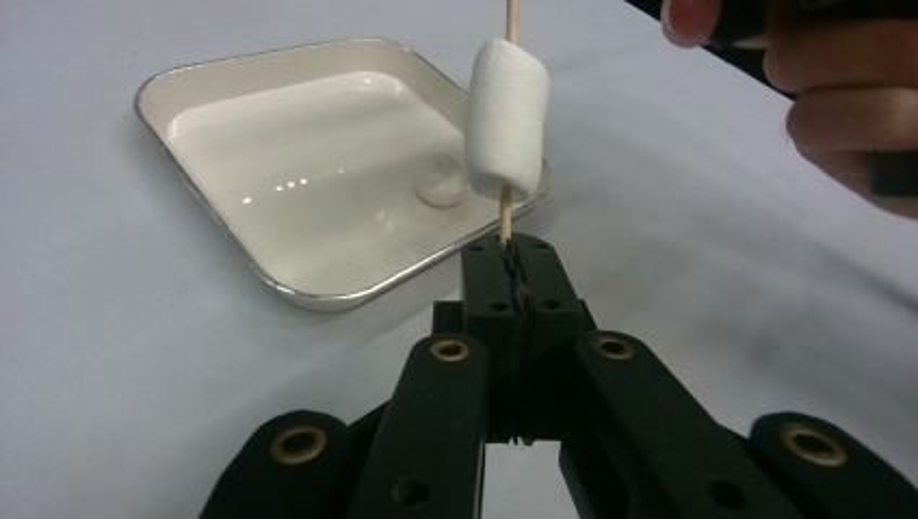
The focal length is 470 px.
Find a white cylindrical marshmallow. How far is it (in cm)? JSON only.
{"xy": [507, 96], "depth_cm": 10.7}
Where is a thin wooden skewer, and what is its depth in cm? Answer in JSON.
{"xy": [505, 193], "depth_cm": 11.4}
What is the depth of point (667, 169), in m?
0.30
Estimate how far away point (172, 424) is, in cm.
14.1
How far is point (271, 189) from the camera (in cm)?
20.7
